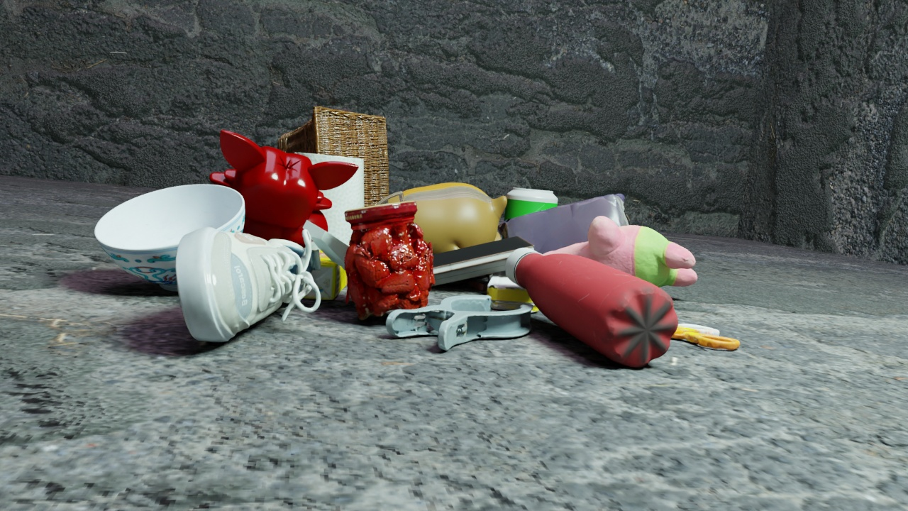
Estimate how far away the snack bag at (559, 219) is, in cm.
102.1
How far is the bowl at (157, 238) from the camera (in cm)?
67.9
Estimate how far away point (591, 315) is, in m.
0.60
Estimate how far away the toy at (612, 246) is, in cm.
94.3
